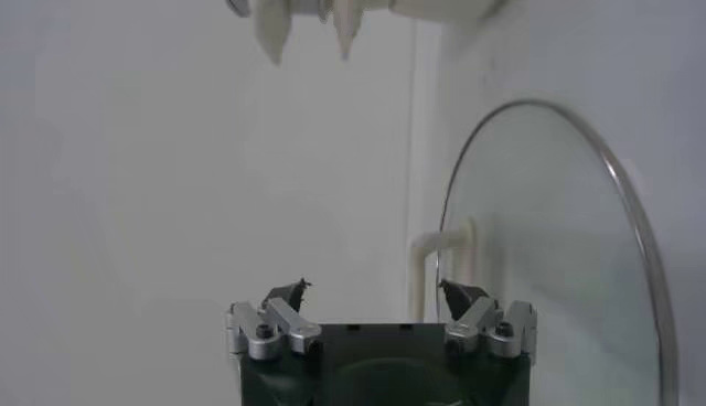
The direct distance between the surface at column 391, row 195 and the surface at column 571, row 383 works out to 42.2 cm.
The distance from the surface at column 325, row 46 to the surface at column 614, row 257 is 52.4 cm.
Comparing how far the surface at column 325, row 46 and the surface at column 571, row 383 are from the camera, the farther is the surface at column 325, row 46.
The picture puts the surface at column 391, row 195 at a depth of 60.6 cm.
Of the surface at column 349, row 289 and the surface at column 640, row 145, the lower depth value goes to the surface at column 640, row 145.
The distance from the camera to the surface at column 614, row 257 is 17.9 cm.
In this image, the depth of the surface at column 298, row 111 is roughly 57.9 cm.
